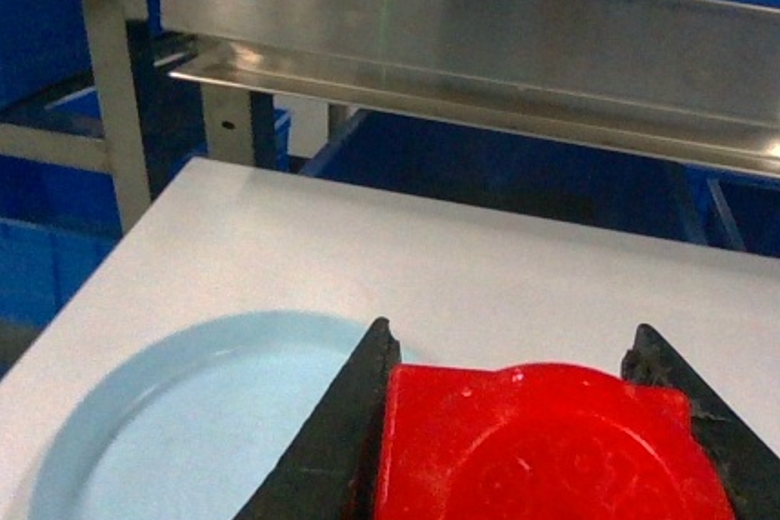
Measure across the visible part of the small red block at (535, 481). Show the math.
True size ≈ 3.1 cm
Opposite edges: (379, 481), (720, 481)
Apparent size = 720 - 379 = 341 px
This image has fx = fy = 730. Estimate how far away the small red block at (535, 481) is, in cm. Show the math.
Distance from the camera = focal length * true size / apparent size = 730 * 3.1 / 341 = 6.6 cm
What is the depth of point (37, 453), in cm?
32.7
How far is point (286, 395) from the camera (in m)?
0.370
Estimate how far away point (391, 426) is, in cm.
7.0
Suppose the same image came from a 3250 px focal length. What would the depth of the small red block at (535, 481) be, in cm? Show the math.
Distance from the camera = focal length * true size / apparent size = 3250 * 3.1 / 341 = 29.5 cm
